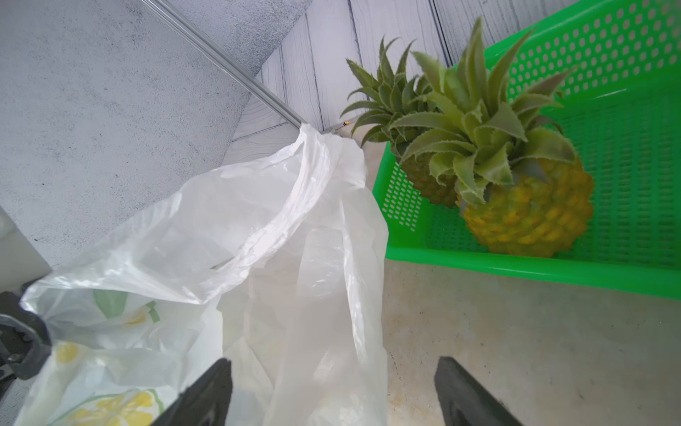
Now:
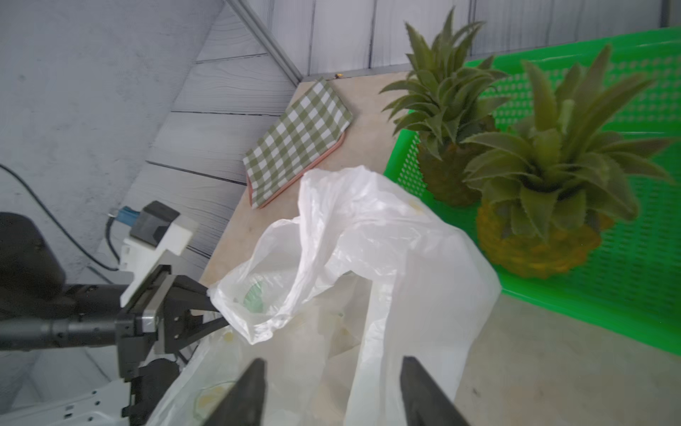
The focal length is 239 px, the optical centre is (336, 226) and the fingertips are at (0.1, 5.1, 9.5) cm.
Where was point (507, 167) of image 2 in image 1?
[432, 140]
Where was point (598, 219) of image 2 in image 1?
[542, 166]
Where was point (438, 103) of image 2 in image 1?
[391, 111]
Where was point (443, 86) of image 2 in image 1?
[383, 94]
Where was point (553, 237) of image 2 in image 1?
[510, 199]
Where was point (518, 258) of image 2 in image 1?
[503, 235]
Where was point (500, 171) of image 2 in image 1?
[425, 145]
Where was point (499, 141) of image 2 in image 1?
[416, 119]
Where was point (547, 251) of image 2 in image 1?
[518, 218]
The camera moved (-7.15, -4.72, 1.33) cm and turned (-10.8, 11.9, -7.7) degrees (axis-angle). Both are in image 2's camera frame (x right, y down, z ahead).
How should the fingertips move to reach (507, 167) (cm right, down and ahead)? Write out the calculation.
In image 1: (432, 140)
Lens distortion: small
With the camera's turn undone = (432, 140) rotated by (10.8, -11.9, 7.7) degrees = (397, 104)
Shift in x = 397 - 507 = -110 px
Pixels from centre = 397 - 336 = 61 px
Depth = (focal length * move right - pixels from centre * move ahead) / shift = (239 * (-7.15) - 61 * 1.33) / (-110) = (-1708.85 - 81.13) / (-110) = -1789.98 / (-110) = 16.3 cm
Right of the camera ≈ 11.7 cm
Down from the camera ≈ -3.8 cm
Offset = (right, down, depth) - fingertips = (11.7, -3.8, 16.3) - (0.1, 5.1, 9.5) = (11.6, -8.9, 6.8) cm
Would closing now pinch that exact spot? no
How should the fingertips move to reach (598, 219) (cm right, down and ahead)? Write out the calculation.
In image 1: (542, 166)
Lens distortion: small
With the camera's turn undone = (542, 166) rotated by (10.8, -11.9, 7.7) degrees = (484, 151)
Shift in x = 484 - 598 = -114 px
Pixels from centre = 484 - 336 = 148 px
Depth = (focal length * move right - pixels from centre * move ahead) / shift = (239 * (-7.15) - 148 * 1.33) / (-114) = (-1708.85 - 196.84) / (-114) = -1905.69 / (-114) = 16.7 cm
Right of the camera = (x - centre x) * depth / focal length = (598 - 336) * 16.7 / 239 = 18.3 cm
Down from the camera = (y - centre y) * depth / focal length = (219 - 226) * 16.7 / 239 = -0.5 cm
Offset = (right, down, depth) - fingertips = (18.3, -0.5, 16.7) - (0.1, 5.1, 9.5) = (18.2, -5.6, 7.2) cm
Would closing now pinch that exact spot? no
